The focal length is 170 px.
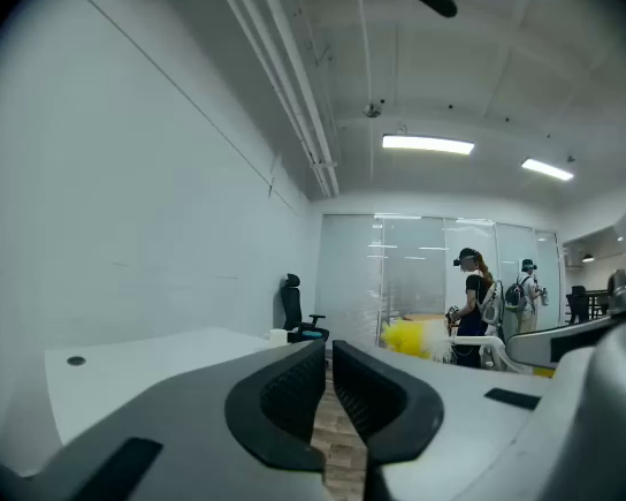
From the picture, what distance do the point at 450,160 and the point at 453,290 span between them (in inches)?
102.99

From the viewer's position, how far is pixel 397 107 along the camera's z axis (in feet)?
6.761

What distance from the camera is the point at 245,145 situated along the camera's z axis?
1458 mm

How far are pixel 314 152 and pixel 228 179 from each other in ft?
4.129

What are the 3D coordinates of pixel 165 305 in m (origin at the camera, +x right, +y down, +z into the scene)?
(-0.873, 0.313, 0.833)

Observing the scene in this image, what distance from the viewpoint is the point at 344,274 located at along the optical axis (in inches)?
115.28

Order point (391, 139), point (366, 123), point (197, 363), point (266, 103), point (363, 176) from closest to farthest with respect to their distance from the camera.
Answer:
point (197, 363) < point (266, 103) < point (391, 139) < point (366, 123) < point (363, 176)

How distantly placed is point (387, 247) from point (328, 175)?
1.551 m

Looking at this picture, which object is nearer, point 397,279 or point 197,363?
point 197,363

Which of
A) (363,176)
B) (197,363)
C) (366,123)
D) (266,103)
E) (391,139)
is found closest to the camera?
(197,363)

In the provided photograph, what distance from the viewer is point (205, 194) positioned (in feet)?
3.645

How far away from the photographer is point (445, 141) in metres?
1.592

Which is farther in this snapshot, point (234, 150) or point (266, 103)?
point (266, 103)

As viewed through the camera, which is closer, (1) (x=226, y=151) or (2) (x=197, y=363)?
(2) (x=197, y=363)

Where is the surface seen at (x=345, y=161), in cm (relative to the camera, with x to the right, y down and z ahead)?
(65.4, -183.3, 333.9)

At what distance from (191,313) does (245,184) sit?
3.831ft

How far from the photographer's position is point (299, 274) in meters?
2.991

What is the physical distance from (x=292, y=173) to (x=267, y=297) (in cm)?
183.1

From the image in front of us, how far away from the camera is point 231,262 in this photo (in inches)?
55.86

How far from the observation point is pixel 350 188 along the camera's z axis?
10.516 ft

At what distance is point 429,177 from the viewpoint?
111.39 inches

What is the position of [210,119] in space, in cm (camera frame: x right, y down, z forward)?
(-76.3, -96.2, 101.8)

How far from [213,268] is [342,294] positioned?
215.3 centimetres
